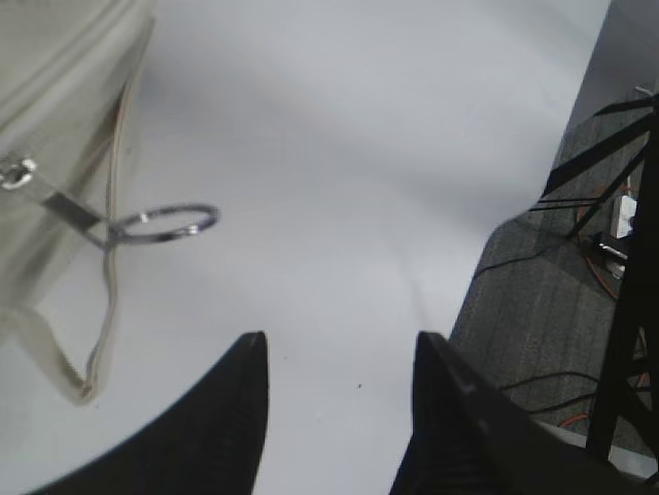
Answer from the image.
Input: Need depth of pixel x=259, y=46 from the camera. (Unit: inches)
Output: About 12 in.
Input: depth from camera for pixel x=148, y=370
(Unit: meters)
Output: It's roughly 0.22 m from the lens.
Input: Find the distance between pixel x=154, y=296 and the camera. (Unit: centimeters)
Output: I'd say 23 cm.
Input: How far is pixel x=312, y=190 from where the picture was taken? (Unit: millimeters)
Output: About 277 mm from the camera.
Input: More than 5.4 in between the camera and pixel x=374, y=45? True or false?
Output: True.
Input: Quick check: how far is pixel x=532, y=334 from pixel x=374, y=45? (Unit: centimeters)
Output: Roughly 114 cm in a straight line.
